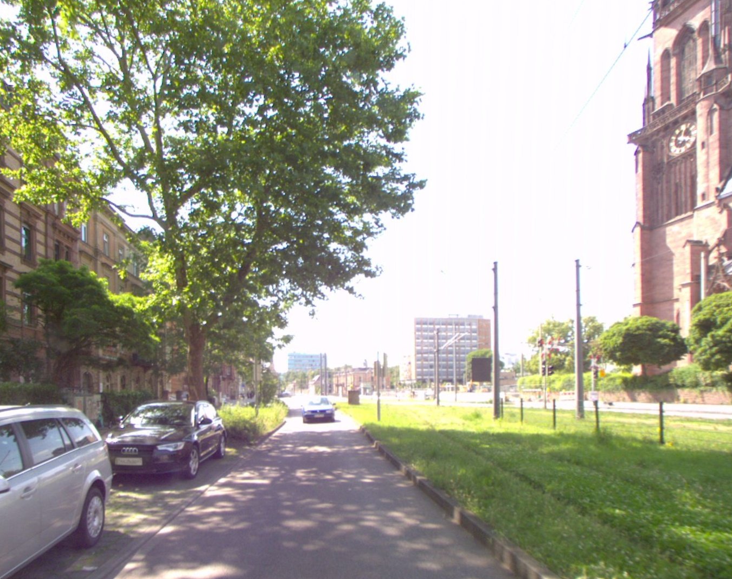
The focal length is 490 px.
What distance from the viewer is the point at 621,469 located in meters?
9.47

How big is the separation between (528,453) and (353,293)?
26.1 ft

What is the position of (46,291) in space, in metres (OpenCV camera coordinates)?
(-12.29, 0.00, 17.91)

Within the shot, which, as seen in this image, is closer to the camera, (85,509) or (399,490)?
(85,509)

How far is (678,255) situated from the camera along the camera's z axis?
6378cm

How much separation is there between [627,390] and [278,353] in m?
33.3

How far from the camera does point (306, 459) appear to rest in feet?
39.1

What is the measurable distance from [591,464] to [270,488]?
629 centimetres

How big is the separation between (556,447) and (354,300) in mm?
7785

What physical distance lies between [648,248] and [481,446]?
6236 cm

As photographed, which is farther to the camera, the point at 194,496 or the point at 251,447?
the point at 251,447

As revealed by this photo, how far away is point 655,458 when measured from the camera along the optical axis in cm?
1111

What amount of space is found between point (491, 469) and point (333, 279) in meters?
7.55

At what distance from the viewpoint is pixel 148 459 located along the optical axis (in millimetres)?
7795

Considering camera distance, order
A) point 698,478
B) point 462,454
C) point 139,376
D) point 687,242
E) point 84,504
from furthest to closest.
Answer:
point 687,242, point 139,376, point 462,454, point 698,478, point 84,504

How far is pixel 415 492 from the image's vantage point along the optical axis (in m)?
7.55

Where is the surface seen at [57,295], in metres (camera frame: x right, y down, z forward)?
(-12.05, 0.16, 18.24)

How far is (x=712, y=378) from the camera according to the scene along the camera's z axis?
128 feet

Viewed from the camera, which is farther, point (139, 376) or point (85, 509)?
point (139, 376)

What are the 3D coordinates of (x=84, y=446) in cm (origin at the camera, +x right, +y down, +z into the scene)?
(-308, 167, 484)

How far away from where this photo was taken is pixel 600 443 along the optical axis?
1266 centimetres

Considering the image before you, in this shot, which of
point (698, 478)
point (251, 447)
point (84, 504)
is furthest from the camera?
point (251, 447)

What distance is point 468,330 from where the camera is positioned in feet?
156
